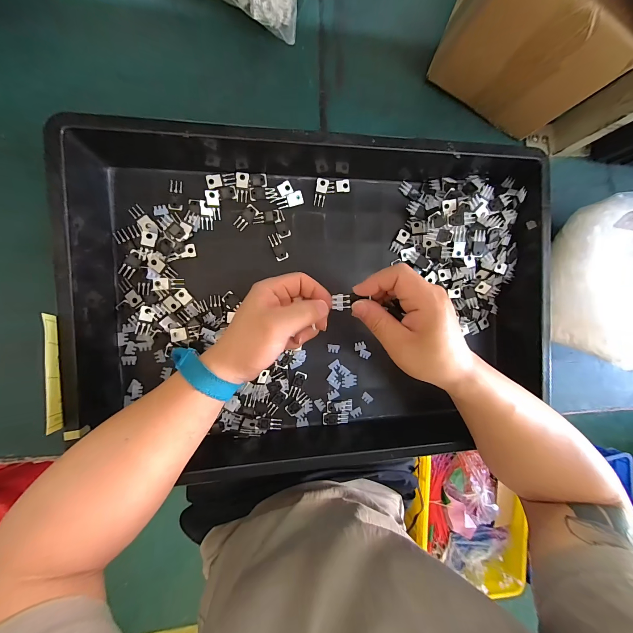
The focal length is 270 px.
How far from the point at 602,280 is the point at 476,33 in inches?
12.75

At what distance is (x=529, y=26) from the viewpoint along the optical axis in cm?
29.1

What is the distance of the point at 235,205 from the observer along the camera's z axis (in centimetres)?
34.6

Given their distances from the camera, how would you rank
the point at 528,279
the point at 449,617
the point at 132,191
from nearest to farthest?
the point at 449,617, the point at 132,191, the point at 528,279

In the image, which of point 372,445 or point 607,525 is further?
point 372,445

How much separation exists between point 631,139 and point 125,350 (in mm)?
733

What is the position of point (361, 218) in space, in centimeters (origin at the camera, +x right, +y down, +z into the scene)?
(6.3, -13.5, 37.8)

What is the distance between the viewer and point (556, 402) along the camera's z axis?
45.0cm

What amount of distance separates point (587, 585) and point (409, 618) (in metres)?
0.148

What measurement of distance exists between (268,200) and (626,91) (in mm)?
462

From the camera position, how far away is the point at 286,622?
8.62 inches

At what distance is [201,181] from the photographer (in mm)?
336

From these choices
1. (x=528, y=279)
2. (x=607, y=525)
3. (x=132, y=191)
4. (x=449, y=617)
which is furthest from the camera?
(x=528, y=279)

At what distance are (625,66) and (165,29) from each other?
1.729 ft

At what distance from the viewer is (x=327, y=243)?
14.58 inches

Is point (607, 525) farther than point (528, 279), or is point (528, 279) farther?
point (528, 279)

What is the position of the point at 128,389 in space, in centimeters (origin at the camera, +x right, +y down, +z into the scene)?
(-22.7, 8.8, 33.2)

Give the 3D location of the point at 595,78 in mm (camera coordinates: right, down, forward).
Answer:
(313, -267, 307)

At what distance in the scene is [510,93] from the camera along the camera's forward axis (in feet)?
1.191

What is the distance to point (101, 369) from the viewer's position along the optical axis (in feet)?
1.082

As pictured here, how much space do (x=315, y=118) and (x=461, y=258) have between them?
0.267 meters

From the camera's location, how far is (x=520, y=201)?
1.171ft

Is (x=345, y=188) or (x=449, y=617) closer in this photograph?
(x=449, y=617)
